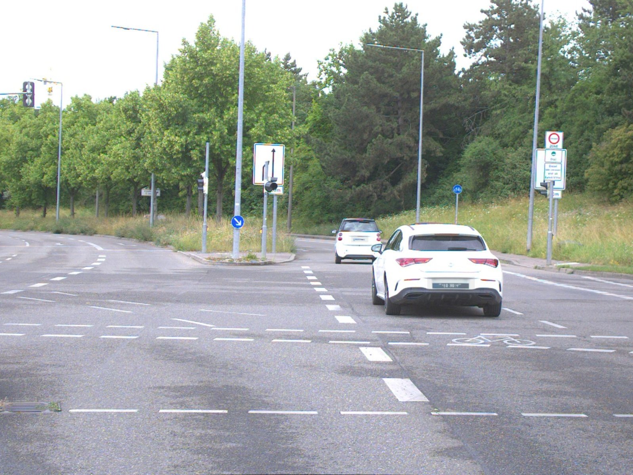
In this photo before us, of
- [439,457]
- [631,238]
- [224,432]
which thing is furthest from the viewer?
[631,238]

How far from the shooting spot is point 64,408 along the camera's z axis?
410 inches

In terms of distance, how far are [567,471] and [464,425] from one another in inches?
68.5

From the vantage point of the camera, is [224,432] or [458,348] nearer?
[224,432]

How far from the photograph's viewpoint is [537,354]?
49.7ft

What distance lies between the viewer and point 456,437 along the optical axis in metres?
9.28

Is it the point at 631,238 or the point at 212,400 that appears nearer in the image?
the point at 212,400

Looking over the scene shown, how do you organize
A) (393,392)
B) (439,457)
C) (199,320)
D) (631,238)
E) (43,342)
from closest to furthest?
(439,457) → (393,392) → (43,342) → (199,320) → (631,238)

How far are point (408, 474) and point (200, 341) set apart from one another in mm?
8365

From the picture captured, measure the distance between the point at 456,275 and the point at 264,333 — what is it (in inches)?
149

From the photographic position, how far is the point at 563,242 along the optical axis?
170 feet

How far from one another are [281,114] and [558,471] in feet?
180

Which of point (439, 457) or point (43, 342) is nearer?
point (439, 457)

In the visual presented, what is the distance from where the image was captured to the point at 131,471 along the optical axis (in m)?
8.00

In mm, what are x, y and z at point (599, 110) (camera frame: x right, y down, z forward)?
(16654, -7427, 79861)

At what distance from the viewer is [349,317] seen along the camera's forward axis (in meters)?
20.7

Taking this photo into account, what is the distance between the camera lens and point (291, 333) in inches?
689

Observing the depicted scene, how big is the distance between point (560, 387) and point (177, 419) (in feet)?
12.9

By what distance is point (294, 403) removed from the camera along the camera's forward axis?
11.0 meters

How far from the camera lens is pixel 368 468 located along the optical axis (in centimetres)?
820

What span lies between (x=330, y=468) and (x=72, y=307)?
14.3 metres

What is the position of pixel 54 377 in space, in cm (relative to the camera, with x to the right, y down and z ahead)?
(-238, 126, 1226)

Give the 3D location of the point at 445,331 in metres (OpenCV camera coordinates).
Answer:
(1.72, 1.26, 18.20)
